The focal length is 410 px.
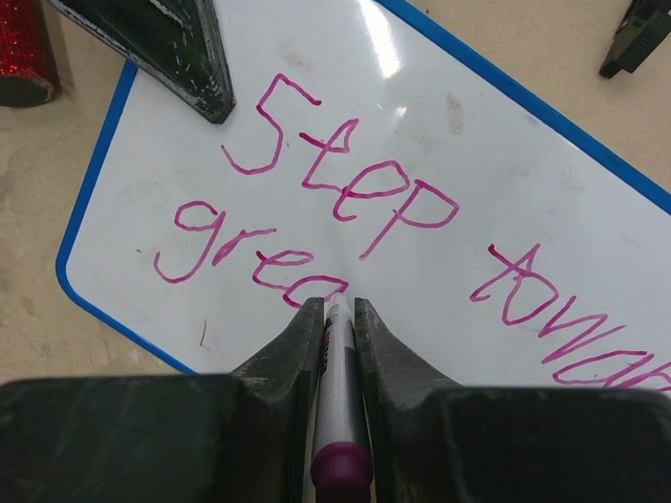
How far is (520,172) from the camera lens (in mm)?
170

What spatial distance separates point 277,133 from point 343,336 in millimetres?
96

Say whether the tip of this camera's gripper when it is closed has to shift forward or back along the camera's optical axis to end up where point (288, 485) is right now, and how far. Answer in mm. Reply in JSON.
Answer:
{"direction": "back", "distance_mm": 84}

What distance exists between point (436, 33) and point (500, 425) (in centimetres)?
15.6

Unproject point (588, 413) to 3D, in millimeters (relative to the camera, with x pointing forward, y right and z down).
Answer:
(33, 20, 13)

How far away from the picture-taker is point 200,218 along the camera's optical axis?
0.645 ft

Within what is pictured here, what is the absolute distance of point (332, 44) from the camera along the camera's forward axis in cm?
15.8

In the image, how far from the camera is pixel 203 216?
196 mm

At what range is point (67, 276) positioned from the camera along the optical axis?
21.8 cm

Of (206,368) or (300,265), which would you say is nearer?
(300,265)

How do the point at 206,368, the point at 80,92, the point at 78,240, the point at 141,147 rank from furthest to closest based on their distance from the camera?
1. the point at 80,92
2. the point at 206,368
3. the point at 78,240
4. the point at 141,147

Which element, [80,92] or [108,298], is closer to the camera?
[108,298]

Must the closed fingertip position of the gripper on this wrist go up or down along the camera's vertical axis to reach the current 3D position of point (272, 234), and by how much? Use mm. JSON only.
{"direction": "up", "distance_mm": 29}

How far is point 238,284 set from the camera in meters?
0.209

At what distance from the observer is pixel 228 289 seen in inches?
8.29

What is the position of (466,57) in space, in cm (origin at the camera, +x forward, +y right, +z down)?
(15.4, 4.6, -7.6)

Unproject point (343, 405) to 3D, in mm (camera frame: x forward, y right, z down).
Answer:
(88, 0, 32)

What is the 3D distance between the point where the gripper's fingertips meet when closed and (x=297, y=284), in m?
0.061

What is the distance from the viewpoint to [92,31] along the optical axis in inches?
6.15

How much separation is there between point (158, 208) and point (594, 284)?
0.206 metres

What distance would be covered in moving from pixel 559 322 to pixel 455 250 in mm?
63

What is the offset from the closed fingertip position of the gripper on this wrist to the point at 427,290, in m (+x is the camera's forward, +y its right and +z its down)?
(0.049, 0.042, -0.002)

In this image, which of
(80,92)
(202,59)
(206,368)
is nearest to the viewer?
(202,59)

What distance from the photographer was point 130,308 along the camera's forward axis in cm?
22.1

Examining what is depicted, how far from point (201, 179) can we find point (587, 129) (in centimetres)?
23.6

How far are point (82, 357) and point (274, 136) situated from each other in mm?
187
